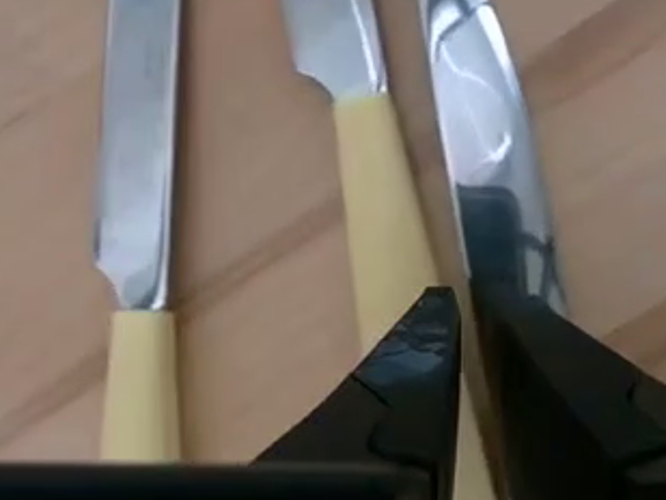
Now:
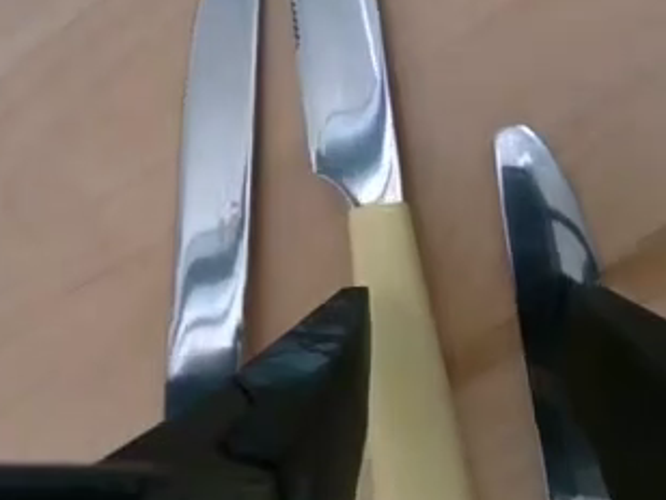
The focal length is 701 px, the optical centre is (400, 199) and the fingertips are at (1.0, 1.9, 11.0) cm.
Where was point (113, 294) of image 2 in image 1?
[38, 139]
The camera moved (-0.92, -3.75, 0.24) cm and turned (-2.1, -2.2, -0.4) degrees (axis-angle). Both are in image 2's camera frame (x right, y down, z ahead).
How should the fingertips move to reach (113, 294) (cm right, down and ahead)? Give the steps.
Same point in image 1: (38, 139)
Lens distortion: small
Without the rotation = (38, 139) rotated by (2.1, 2.2, 0.4) degrees = (71, 112)
Shift in y = 112 - 294 = -182 px
Pixels from centre = 112 - 199 = -87 px
Depth = (focal length × move down - pixels from centre × move ahead) / shift = (701 × (-3.75) - (-87) × 0.24) / (-182) = (-2628.75 - (-20.88)) / (-182) = -2607.87 / (-182) = 14.3 cm
Right of the camera = (x - centre x) × depth / focal length = (113 - 400) × 14.3 / 701 = -5.9 cm
Down from the camera = (y - centre y) × depth / focal length = (294 - 199) × 14.3 / 701 = 1.9 cm
Offset = (right, down, depth) - fingertips = (-5.9, 1.9, 14.3) - (1.0, 1.9, 11.0) = (-6.9, 0.0, 3.3) cm
Between the fingers? no
